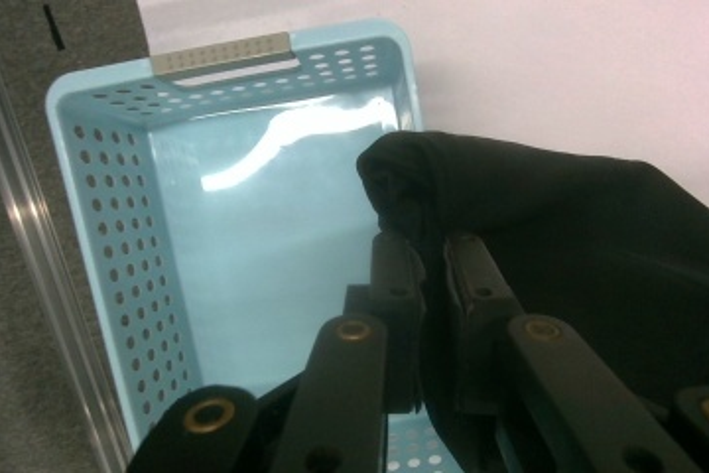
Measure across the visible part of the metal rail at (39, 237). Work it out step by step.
Physical span ≈ 8.6 cm
Endpoints: (18, 245), (55, 232)
Apparent span = √((55 − 18)² + (245 − 232)²) = 39 px
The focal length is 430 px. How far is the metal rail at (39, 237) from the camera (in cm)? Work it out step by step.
Distance from the camera = focal length × physical span ÷ apparent span = 430 × 8.6 ÷ 39 = 94.8 cm
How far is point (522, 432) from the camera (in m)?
0.07
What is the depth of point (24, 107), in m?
0.98
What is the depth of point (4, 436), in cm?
107.6
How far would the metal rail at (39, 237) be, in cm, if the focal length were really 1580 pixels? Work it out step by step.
Distance from the camera = focal length × physical span ÷ apparent span = 1580 × 8.6 ÷ 39 = 348.4 cm
